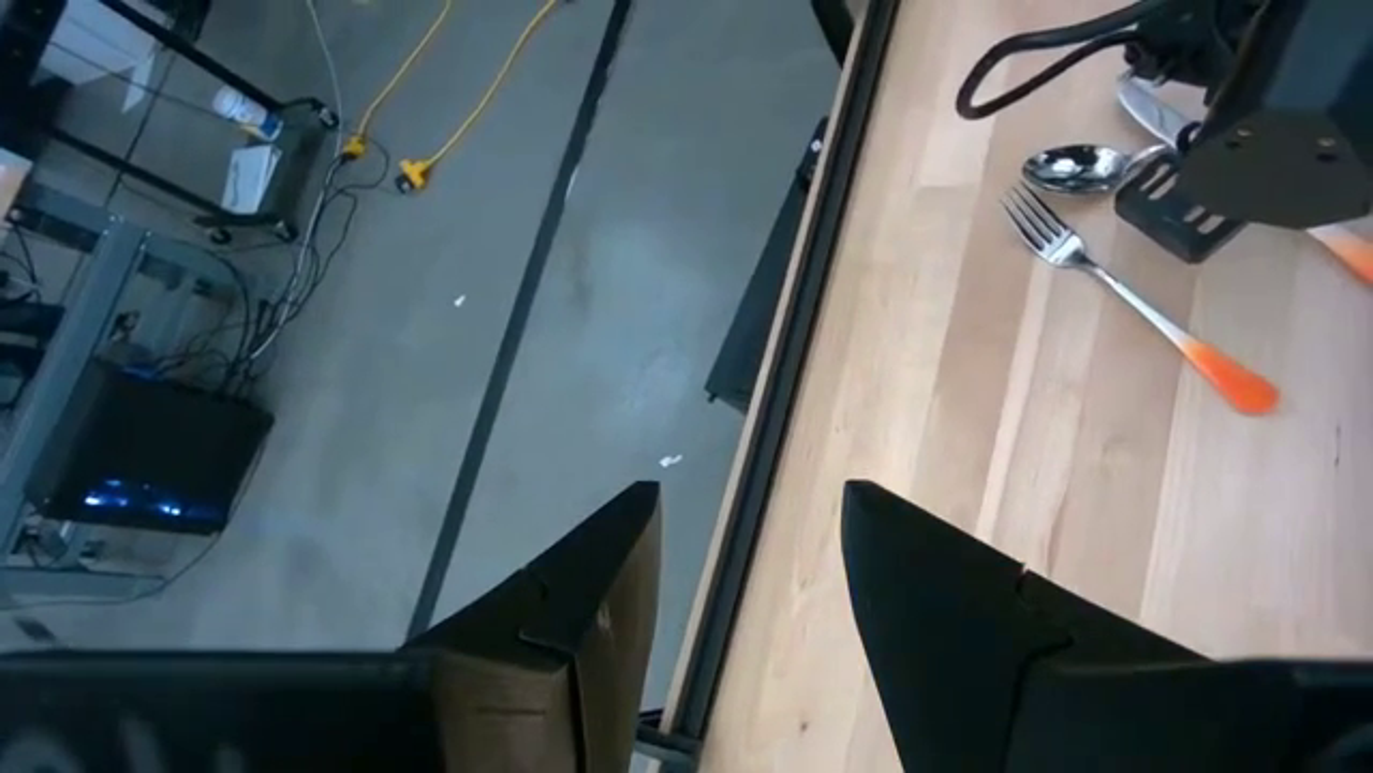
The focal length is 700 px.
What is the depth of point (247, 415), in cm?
237.4
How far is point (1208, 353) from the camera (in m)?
0.412
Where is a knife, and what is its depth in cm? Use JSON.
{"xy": [1150, 110], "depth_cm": 46.8}
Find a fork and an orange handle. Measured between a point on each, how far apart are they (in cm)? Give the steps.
Fork: at (1052, 239), depth ≈ 47.7 cm
Orange handle: at (1236, 383), depth ≈ 40.1 cm
Difference across the image ≈ 12.2 cm
Depth difference = 47.7 − 40.1 = 7.6 cm
Distance = √(difference across the image² + depth difference²) = √(12.2² + 7.6²) = 14.4 cm
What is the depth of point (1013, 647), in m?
0.061
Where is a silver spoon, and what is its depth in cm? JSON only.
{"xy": [1080, 170], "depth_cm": 46.8}
